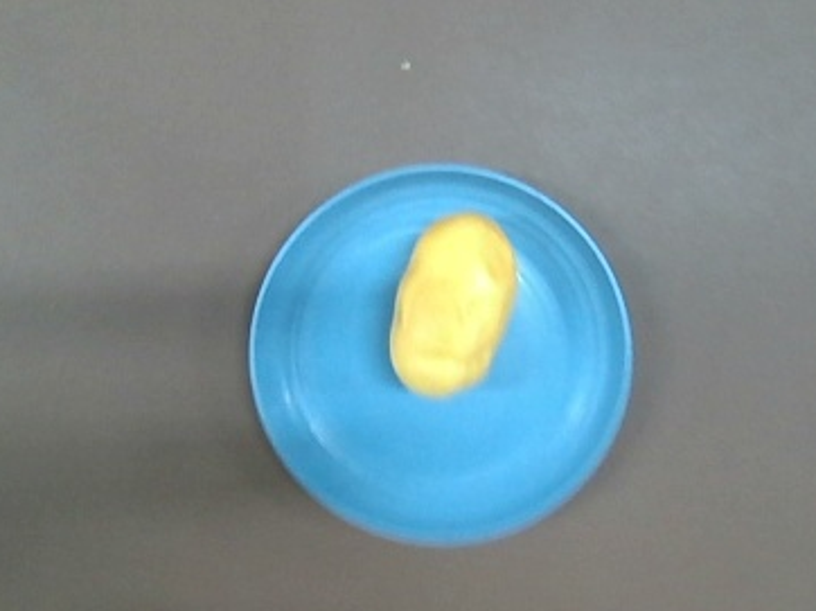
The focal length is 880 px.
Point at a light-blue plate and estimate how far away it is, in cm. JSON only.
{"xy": [469, 467], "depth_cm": 46.8}
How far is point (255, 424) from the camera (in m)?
0.47
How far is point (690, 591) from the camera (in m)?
0.48
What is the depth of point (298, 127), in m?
0.46
